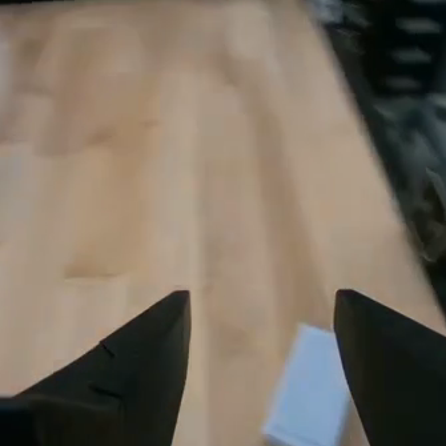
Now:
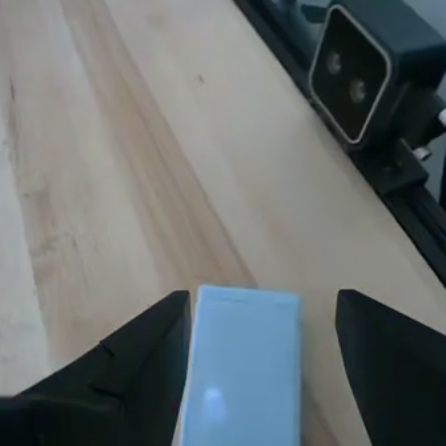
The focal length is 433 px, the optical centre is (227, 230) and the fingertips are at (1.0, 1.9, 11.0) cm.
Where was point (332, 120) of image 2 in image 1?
[418, 240]
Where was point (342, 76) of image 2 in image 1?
[427, 215]
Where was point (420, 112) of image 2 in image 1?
out of view
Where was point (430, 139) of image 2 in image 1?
out of view
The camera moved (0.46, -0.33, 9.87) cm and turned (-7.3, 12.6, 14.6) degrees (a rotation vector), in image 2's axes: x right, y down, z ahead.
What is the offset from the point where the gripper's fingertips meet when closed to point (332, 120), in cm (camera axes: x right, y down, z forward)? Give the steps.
Same point in image 1: (418, 240)
Lens distortion: small
Corrected for the turn = (418, 240) rotated by (7.3, -12.6, -14.6) degrees = (305, 152)
Shift in y = 152 - 120 = 32 px
Pixels from centre = 152 - 230 = -78 px
Depth = (focal length × move down - pixels from centre × move ahead) / shift = (433 × (-0.33) - (-78) × 9.87) / 32 = (-142.89 - (-769.86)) / 32 = 626.97 / 32 = 19.6 cm
Right of the camera = (x - centre x) × depth / focal length = (332 - 227) × 19.6 / 433 = 4.8 cm
Down from the camera = (y - centre y) × depth / focal length = (120 - 230) × 19.6 / 433 = -5.0 cm
Offset = (right, down, depth) - fingertips = (4.8, -5.0, 19.6) - (1.0, 1.9, 11.0) = (3.8, -6.9, 8.6) cm
Between the fingers? no
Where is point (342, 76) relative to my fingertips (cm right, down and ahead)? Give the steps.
Same point in image 1: (427, 215)
Lens distortion: small
Corrected for the turn = (427, 215) rotated by (7.3, -12.6, -14.6) degrees = (308, 127)
Shift in y = 127 - 76 = 51 px
Pixels from centre = 127 - 230 = -103 px
Depth = (focal length × move down - pixels from centre × move ahead) / shift = (433 × (-0.33) - (-103) × 9.87) / 51 = (-142.89 - (-1016.61)) / 51 = 873.72 / 51 = 17.1 cm
Right of the camera = (x - centre x) × depth / focal length = (342 - 227) × 17.1 / 433 = 4.5 cm
Down from the camera = (y - centre y) × depth / focal length = (76 - 230) × 17.1 / 433 = -6.1 cm
Offset = (right, down, depth) - fingertips = (4.5, -6.1, 17.1) - (1.0, 1.9, 11.0) = (3.5, -8.0, 6.1) cm
Between the fingers? no
